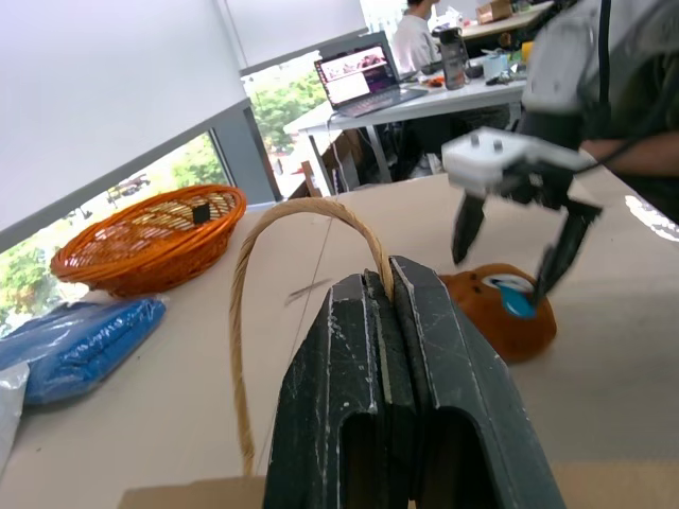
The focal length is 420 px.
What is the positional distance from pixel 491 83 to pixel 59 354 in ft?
4.096

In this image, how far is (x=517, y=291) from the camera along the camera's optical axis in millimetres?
305

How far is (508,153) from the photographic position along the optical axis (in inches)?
9.92

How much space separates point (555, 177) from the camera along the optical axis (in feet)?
0.829

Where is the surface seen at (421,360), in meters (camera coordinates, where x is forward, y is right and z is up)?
(0.061, 0.012, -0.015)

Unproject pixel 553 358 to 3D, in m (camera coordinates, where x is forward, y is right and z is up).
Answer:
(0.304, 0.155, -0.074)

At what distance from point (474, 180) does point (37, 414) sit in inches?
17.79

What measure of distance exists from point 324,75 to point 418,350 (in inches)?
56.66

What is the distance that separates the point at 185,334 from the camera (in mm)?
458

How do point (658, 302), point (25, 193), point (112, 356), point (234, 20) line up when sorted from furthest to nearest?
point (234, 20), point (25, 193), point (112, 356), point (658, 302)

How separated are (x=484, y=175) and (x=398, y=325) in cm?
19.5

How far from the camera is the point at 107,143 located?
0.819 m

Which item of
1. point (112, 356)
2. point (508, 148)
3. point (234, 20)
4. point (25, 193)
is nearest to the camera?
point (508, 148)

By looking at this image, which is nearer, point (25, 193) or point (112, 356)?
point (112, 356)

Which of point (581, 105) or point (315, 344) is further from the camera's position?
point (581, 105)

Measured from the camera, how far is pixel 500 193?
255 mm

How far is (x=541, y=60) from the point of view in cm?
27.1

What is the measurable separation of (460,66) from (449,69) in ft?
0.117

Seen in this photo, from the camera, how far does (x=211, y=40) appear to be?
1.142 meters

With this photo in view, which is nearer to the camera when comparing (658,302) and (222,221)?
(658,302)

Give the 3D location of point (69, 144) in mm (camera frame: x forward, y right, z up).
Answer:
(745, -485, 203)

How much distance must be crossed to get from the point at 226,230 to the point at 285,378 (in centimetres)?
52.2

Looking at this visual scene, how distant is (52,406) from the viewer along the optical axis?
40.9 cm
